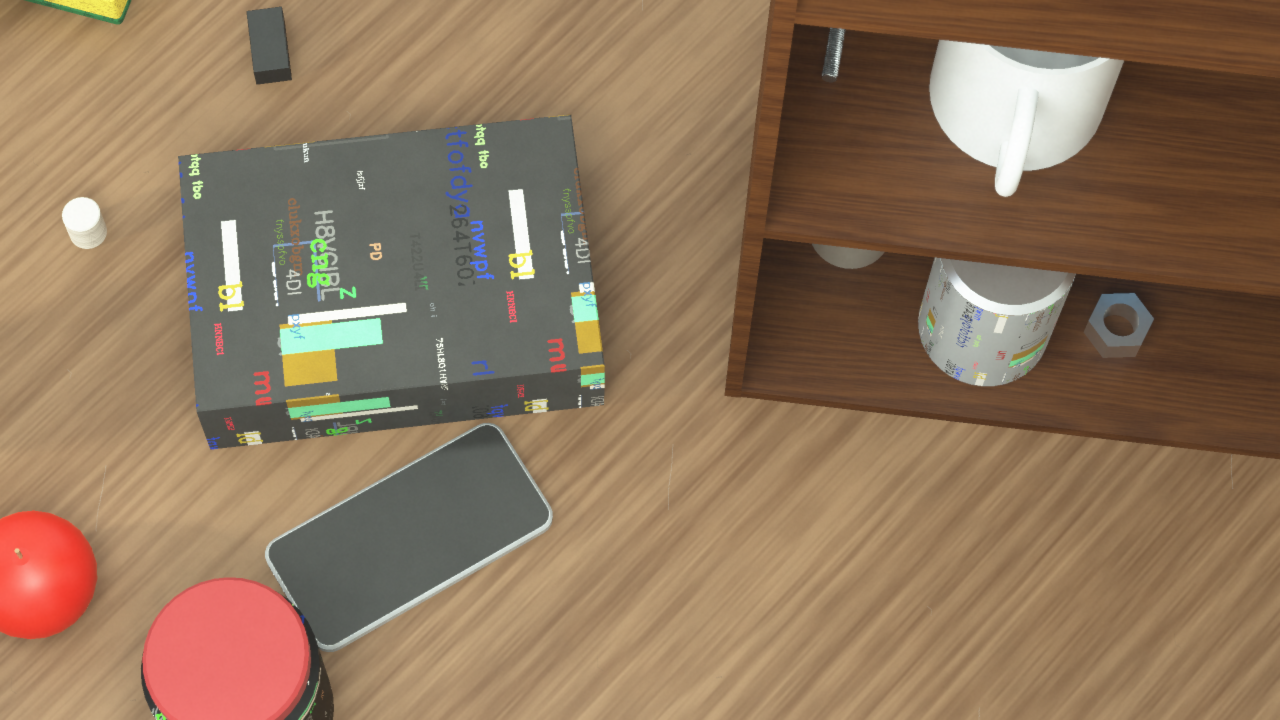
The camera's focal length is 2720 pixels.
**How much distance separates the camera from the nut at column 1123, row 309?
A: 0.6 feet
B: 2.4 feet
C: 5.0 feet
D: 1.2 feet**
C: 5.0 feet

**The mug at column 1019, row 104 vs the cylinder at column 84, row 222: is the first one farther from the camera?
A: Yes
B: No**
B: No

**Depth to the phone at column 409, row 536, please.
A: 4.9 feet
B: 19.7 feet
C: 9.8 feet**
A: 4.9 feet

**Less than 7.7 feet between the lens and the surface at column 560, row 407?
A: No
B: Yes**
B: Yes

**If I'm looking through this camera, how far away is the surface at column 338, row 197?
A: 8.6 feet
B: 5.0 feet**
B: 5.0 feet

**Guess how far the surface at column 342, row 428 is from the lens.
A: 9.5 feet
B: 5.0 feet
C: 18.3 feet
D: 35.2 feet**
B: 5.0 feet

